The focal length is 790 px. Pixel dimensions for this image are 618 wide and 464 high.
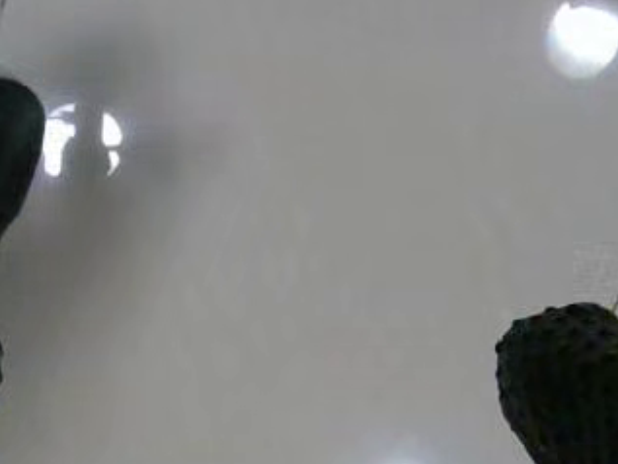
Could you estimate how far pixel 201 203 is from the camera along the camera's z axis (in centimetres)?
60.6

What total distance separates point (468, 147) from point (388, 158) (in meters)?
0.067

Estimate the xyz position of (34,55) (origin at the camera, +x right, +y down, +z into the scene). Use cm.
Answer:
(-19.9, -12.8, 55.5)

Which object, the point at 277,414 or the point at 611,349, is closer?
the point at 611,349

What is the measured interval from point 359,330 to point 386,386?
0.055 m

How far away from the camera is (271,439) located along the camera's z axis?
0.653 metres

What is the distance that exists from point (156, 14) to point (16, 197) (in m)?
0.167

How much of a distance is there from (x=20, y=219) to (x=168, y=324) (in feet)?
0.460

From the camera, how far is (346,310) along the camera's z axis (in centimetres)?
65.5

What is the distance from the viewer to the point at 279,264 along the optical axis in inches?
24.90

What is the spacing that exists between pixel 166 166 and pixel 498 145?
0.878ft

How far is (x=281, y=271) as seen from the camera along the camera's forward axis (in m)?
0.634

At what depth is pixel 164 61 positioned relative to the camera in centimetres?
57.9

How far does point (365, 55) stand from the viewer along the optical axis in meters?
0.617

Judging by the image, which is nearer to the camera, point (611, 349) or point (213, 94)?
point (611, 349)

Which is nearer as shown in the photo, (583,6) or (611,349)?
(611,349)

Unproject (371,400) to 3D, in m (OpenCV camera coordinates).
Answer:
(0.050, 0.142, 0.671)

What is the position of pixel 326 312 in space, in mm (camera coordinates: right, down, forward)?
(12, 66, 651)

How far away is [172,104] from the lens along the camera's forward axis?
586 mm

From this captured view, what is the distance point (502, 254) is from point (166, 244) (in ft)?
0.918

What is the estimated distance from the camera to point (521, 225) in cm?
68.4
